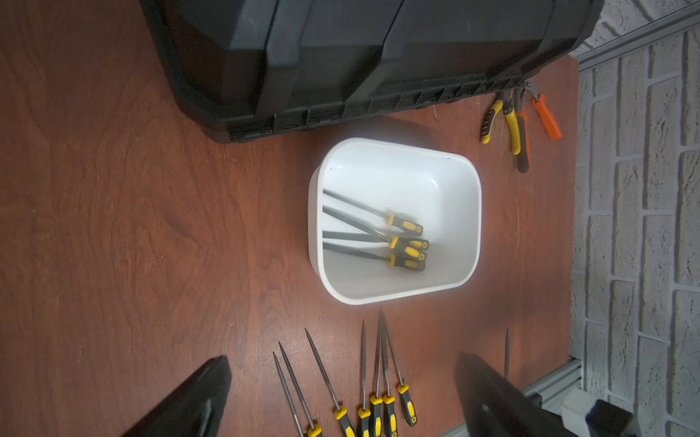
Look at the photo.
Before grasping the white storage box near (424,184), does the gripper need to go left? No
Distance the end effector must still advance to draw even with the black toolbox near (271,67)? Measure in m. 0.077 meters
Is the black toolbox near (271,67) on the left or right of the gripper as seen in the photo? Left
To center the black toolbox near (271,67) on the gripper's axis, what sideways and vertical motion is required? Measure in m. 0.036 meters left, 0.098 meters up
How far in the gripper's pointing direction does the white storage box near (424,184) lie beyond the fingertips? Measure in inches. 11.9 inches
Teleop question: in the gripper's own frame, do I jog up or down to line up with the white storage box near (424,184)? Down
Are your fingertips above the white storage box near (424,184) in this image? No
